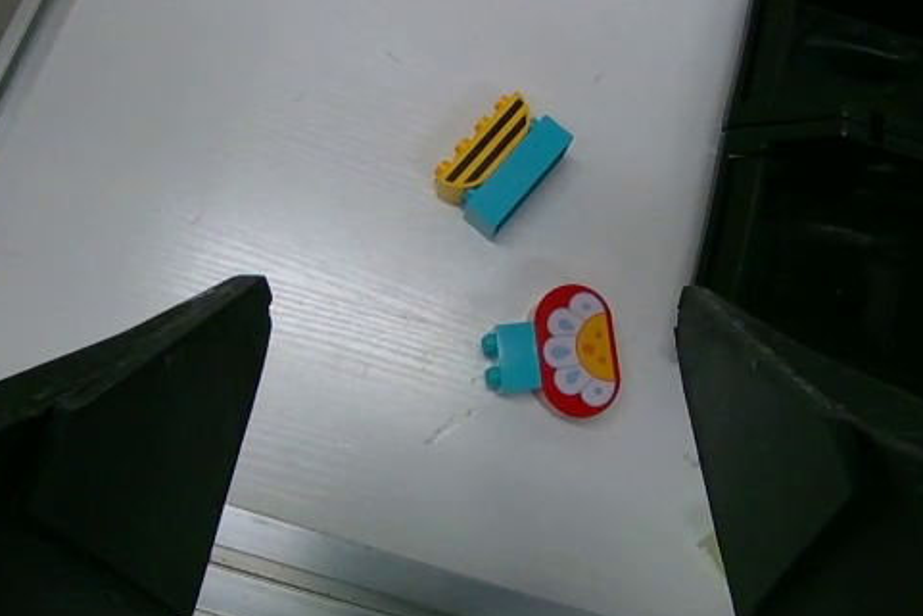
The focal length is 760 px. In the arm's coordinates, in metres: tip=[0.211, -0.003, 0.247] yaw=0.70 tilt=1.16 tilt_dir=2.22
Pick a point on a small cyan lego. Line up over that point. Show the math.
Small cyan lego: at (513, 354)
Going straight down, the gripper lands at: (431, 379)
Offset right in the picture ≈ 0.037 m
Offset up in the picture ≈ 0.011 m
Picture right, in the arm's axes = (cos(yaw), sin(yaw)) = (cos(0.70), sin(0.70)) = (0.765, 0.644)
Picture up, in the arm's axes = (-sin(yaw), cos(yaw)) = (-0.644, 0.765)
Move = offset right × picture right + offset up × picture up = 0.037 × (0.765, 0.644) + 0.011 × (-0.644, 0.765) = (0.021, 0.032) m
Goal = tip + move = (0.211, -0.003) + (0.021, 0.032) = (0.232, 0.029) m
Length of the move = √(0.021² + 0.032²) = 0.038 m
Lined up before the move (within 0.02 m)? 0.038 ≥ 0.02, so no
